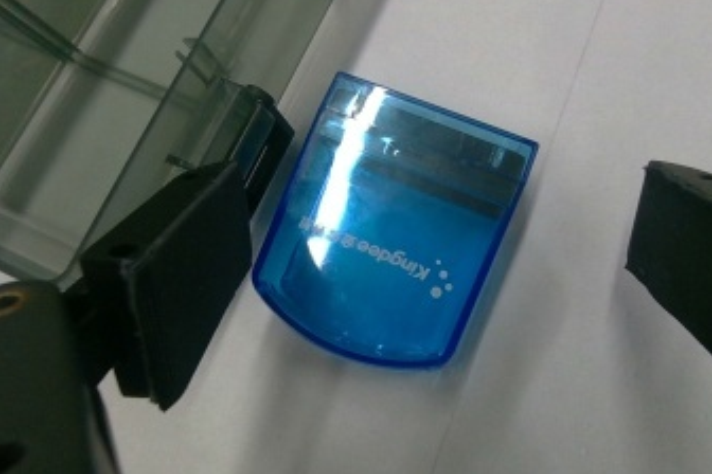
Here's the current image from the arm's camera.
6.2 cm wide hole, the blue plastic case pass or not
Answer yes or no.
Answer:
yes
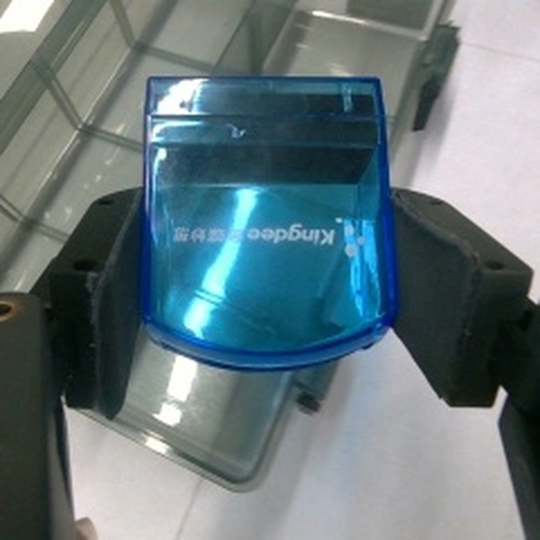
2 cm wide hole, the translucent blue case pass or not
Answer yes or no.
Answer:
no
